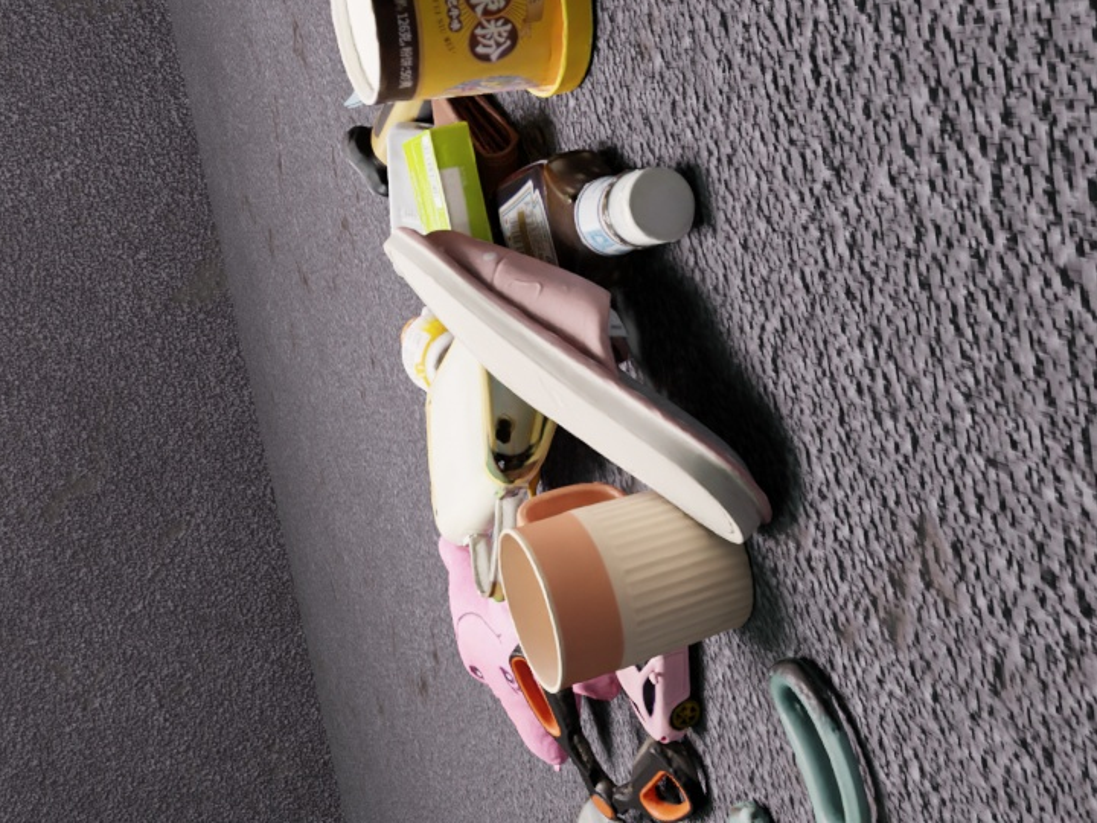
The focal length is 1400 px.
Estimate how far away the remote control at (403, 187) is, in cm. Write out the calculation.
Edges: (405, 121), (395, 238)
Physical size across the line of sight ≈ 8.6 cm
Apparent size = √((405 - 395)² + (238 - 121)²) = 117 px
Distance = focal length · physical size / apparent size = 1400 · 8.6 / 117 = 102.9 cm
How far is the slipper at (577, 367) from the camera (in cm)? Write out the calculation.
Edges: (391, 232), (770, 516)
Physical size across the line of sight ≈ 24.1 cm
Apparent size = √((770 - 391)² + (516 - 232)²) = 474 px
Distance = focal length · physical size / apparent size = 1400 · 24.1 / 474 = 71.2 cm
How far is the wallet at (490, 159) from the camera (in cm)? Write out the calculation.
Edges: (433, 101), (503, 238)
Physical size across the line of sight ≈ 10.1 cm
Apparent size = √((503 - 433)² + (238 - 101)²) = 154 px
Distance = focal length · physical size / apparent size = 1400 · 10.1 / 154 = 91.8 cm
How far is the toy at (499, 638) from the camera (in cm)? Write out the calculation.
Edges: (438, 542), (614, 698)
Physical size across the line of sight ≈ 16.4 cm
Apparent size = √((614 - 438)² + (698 - 542)²) = 235 px
Distance = focal length · physical size / apparent size = 1400 · 16.4 / 235 = 97.7 cm
